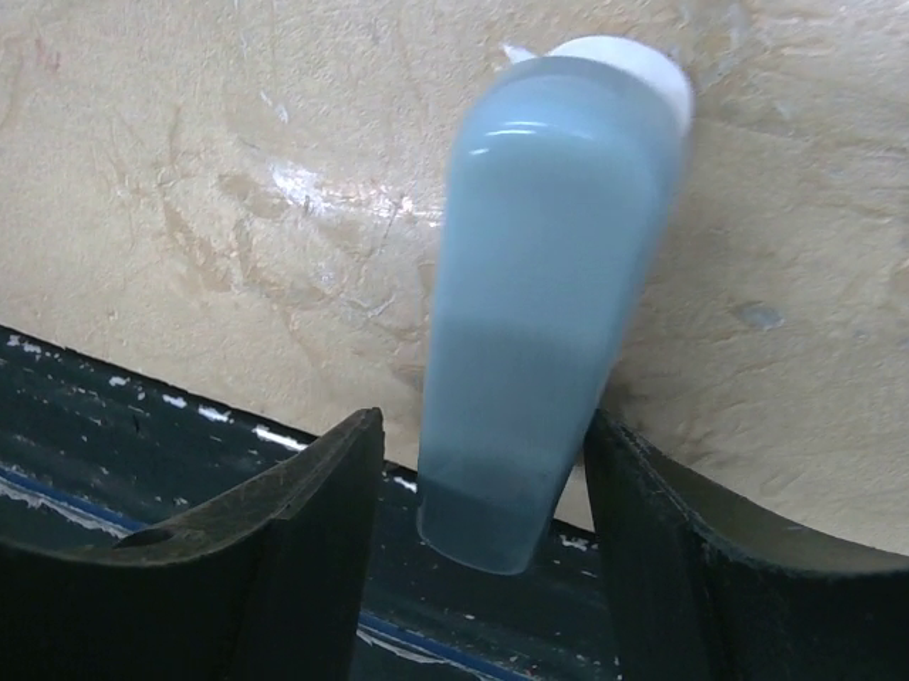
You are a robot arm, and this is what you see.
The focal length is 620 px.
The straight-line distance between the gripper tips and the pale teal case at (540,284) is 78 millimeters.
